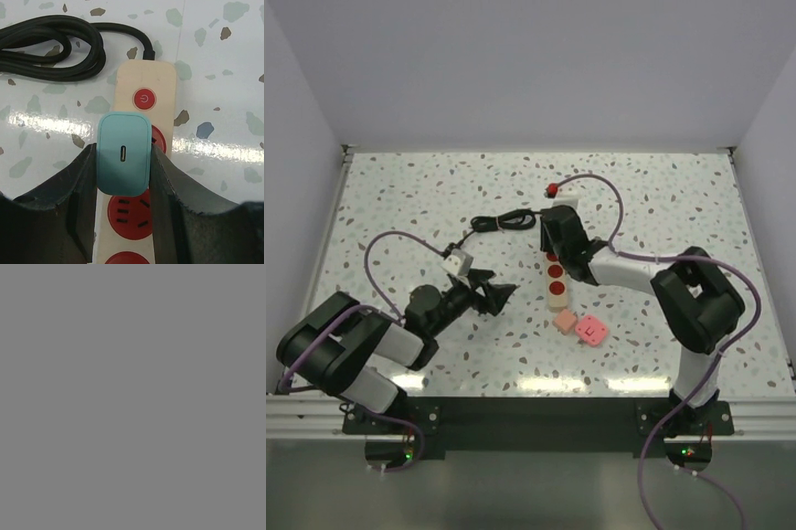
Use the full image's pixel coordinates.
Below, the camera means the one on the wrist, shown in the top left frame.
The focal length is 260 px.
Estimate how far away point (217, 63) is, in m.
0.220
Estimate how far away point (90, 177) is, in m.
0.114
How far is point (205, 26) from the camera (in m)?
0.226
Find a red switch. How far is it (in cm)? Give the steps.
Pixel: (144, 99)
Edge pixels: (136, 107), (152, 92)
Apparent span = √((152 − 136)² + (107 − 92)²) = 22 px
Real span ≈ 1.6 cm
Depth = focal length × real span / apparent span = 260 × 1.6 / 22 = 18.9 cm
